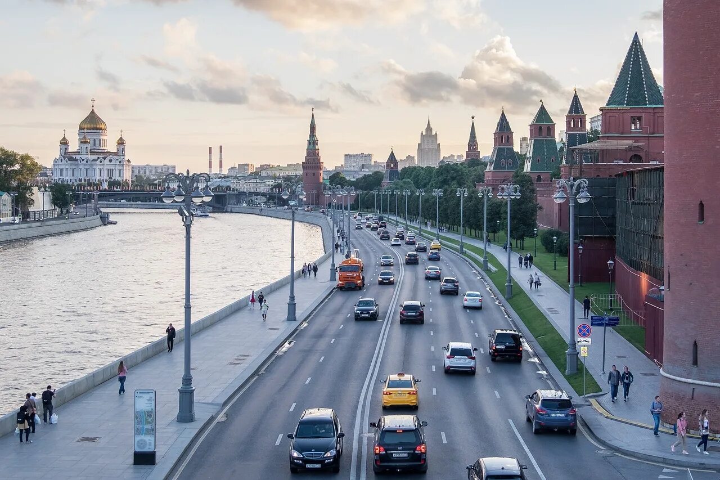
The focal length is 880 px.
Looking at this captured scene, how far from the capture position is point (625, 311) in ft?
153

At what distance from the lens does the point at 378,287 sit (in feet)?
219

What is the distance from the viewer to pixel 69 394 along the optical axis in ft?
96.3

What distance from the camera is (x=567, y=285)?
60.8 meters

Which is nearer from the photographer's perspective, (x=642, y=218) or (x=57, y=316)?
(x=642, y=218)

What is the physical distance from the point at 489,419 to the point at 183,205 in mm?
11853

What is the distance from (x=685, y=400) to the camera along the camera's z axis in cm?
2602

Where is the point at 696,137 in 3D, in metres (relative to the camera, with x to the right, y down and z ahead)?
(9.87, -3.02, 25.78)

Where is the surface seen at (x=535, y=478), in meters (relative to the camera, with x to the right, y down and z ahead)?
(4.21, 5.71, 21.12)

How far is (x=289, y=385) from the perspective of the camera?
32156mm

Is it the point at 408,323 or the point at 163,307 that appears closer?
the point at 408,323

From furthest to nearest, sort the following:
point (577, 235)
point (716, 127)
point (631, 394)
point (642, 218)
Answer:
point (577, 235) → point (642, 218) → point (631, 394) → point (716, 127)

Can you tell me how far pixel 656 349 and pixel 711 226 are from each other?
10.4 meters

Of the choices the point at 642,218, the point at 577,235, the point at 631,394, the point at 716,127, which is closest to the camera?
the point at 716,127

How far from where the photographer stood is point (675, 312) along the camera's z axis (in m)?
26.7

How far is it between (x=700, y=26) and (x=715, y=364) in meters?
9.86

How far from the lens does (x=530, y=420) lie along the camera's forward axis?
2661 centimetres

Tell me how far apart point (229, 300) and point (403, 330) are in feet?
100

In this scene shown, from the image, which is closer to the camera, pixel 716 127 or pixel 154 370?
pixel 716 127

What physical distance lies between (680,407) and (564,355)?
10.9m

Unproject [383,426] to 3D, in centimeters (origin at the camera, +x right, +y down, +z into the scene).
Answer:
(58, 465, 2191)

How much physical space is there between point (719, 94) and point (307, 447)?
50.2ft

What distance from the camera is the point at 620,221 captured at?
52.6 metres
